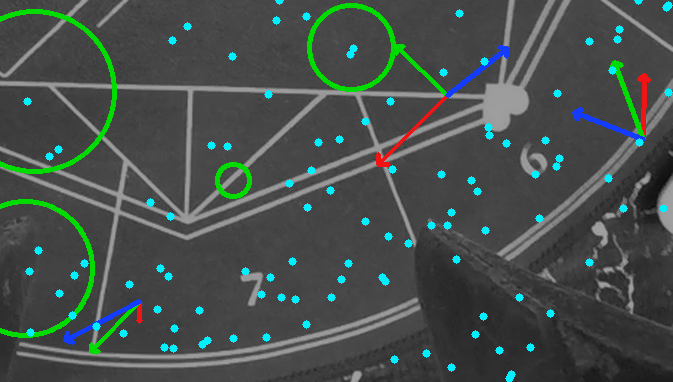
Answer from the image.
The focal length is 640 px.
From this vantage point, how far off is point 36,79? Around 246 millimeters
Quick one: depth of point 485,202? Around 329 millimeters
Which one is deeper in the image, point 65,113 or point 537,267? Point 537,267
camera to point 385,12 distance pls Around 286 millimeters
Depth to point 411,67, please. Around 297 millimeters
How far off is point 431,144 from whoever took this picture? Around 311 millimeters
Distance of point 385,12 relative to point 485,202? Around 107 millimeters
